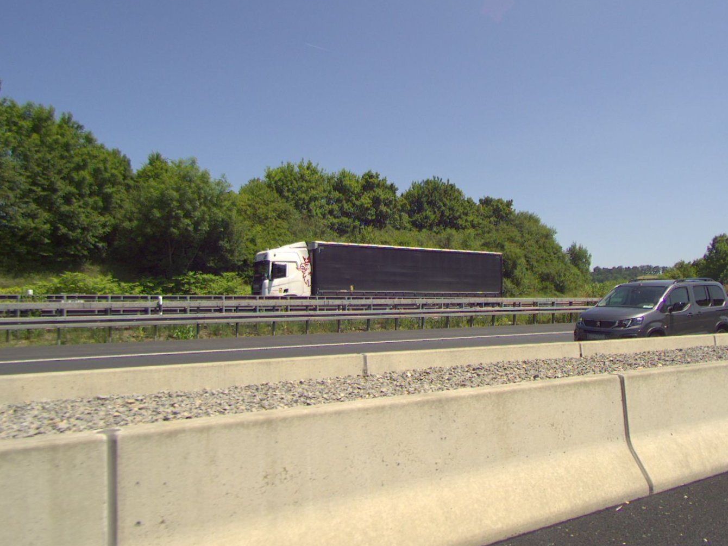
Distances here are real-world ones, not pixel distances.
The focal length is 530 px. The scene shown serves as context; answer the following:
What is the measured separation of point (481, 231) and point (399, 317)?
119ft

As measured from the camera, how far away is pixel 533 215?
6519 cm

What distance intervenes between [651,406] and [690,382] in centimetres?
59

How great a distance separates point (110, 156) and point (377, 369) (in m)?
39.6

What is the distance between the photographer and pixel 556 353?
7302mm

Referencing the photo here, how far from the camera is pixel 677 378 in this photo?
14.5ft

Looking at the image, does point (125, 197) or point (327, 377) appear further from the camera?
point (125, 197)

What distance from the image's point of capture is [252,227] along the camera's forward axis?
42.8 m

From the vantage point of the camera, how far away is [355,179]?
53.8 meters

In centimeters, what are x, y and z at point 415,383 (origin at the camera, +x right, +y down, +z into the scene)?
(47, 95, 480)

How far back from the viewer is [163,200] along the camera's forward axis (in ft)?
127

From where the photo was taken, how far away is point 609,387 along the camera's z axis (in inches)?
157

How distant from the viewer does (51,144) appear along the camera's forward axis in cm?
3572

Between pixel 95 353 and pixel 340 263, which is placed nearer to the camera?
pixel 95 353

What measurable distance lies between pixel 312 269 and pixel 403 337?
1366 centimetres

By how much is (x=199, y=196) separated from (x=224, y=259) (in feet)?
16.4

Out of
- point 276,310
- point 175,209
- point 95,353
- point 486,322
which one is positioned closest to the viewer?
point 95,353

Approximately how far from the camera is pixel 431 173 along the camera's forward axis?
2346 inches

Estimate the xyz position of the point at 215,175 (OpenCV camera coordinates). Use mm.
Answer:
(-10550, -6699, 38332)

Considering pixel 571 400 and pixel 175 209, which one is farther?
pixel 175 209

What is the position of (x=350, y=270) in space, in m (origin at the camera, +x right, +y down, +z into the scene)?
(-0.75, -0.12, 30.13)

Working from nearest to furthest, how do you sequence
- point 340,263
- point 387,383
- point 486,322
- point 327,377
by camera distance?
point 387,383
point 327,377
point 486,322
point 340,263

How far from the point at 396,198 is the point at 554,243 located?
1991cm
